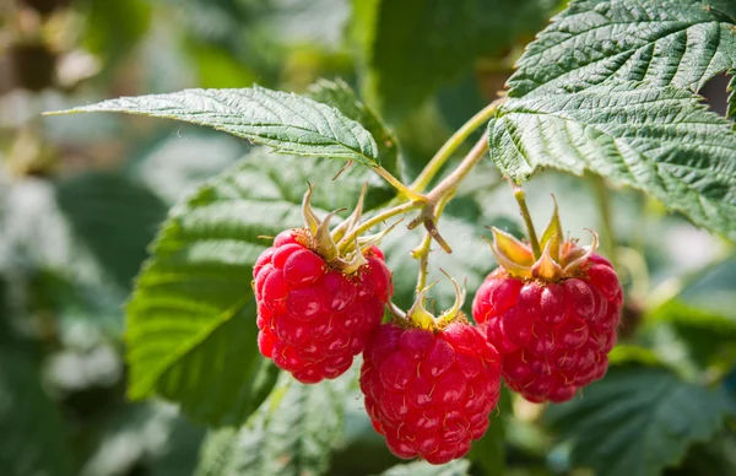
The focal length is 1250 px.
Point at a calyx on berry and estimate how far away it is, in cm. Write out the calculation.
Pixel: (550, 258)
Opposite edges: (493, 254), (593, 253)
Span in the image = √((593 − 493)² + (254 − 253)²) = 100 px
Actual span ≈ 1.4 cm
Distance = focal length × actual span ÷ span in the image = 1250 × 1.4 ÷ 100 = 17.5 cm
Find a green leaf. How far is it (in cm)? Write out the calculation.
Pixel: (259, 120)
Opposite edges: (50, 113), (374, 142)
Span in the image = √((374 − 50)² + (142 − 113)²) = 325 px
Actual span ≈ 4.4 cm
Distance = focal length × actual span ÷ span in the image = 1250 × 4.4 ÷ 325 = 16.9 cm
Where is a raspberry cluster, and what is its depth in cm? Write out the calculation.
Pixel: (440, 351)
Opposite edges: (260, 318), (613, 340)
Span in the image = √((613 − 260)² + (340 − 318)²) = 354 px
Actual span ≈ 5.0 cm
Distance = focal length × actual span ÷ span in the image = 1250 × 5.0 ÷ 354 = 17.7 cm
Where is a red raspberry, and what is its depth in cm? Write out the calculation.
Pixel: (315, 308)
Opposite edges: (255, 264), (364, 344)
Span in the image = √((364 − 255)² + (344 − 264)²) = 135 px
Actual span ≈ 1.9 cm
Distance = focal length × actual span ÷ span in the image = 1250 × 1.9 ÷ 135 = 17.6 cm
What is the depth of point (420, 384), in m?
0.17
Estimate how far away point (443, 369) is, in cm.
17.3
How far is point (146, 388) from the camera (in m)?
0.22
